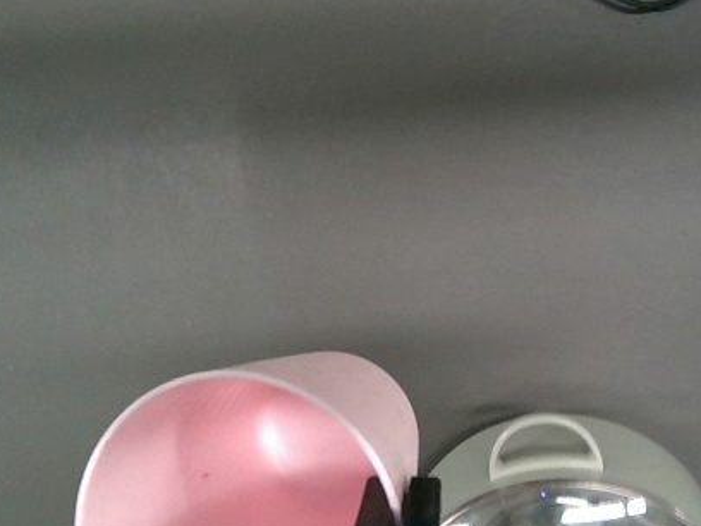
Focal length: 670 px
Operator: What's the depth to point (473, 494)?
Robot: Roughly 41.1 centimeters
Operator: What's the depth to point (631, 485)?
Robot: Roughly 38.3 centimeters
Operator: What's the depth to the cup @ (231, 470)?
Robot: Roughly 20.7 centimeters
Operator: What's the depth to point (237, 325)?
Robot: Roughly 56.6 centimeters
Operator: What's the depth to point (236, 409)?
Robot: Roughly 21.3 centimeters
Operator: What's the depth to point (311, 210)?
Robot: Roughly 54.1 centimeters
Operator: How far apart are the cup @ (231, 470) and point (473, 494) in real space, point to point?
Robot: Roughly 24.9 centimeters
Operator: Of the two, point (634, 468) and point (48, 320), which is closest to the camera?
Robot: Point (634, 468)
